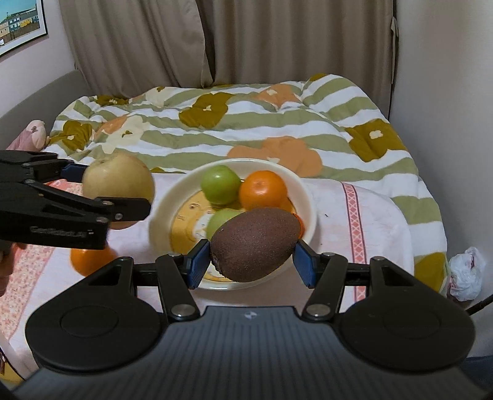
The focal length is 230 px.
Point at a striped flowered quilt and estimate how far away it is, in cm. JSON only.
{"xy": [319, 127], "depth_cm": 72.3}
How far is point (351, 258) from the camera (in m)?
0.236
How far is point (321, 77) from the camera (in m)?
0.962
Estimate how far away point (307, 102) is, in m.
0.984
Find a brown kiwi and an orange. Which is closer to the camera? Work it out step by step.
Brown kiwi: at (255, 242), depth ≈ 12.8 cm
Orange: at (264, 189), depth ≈ 26.8 cm
Compare the depths: 12.8 < 26.8
Closer to the camera: brown kiwi
